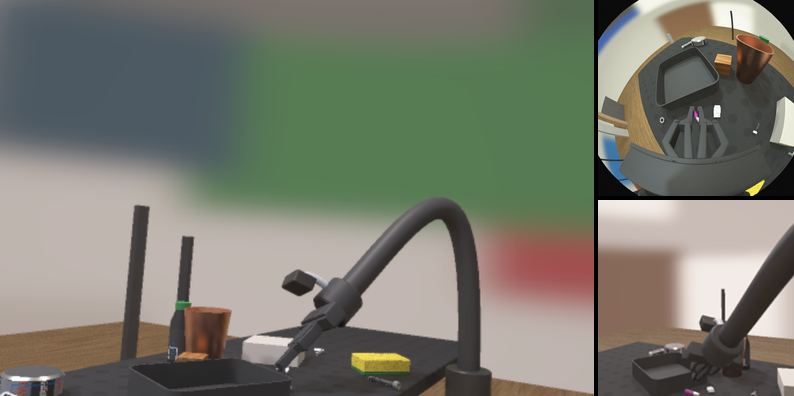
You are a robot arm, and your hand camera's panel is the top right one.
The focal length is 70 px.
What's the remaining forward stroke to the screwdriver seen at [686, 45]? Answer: 297 mm.
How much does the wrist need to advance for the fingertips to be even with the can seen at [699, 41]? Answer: 242 mm.
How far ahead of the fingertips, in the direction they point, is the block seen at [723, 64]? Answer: 65 mm.
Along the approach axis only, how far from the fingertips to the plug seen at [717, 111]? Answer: 16 mm.
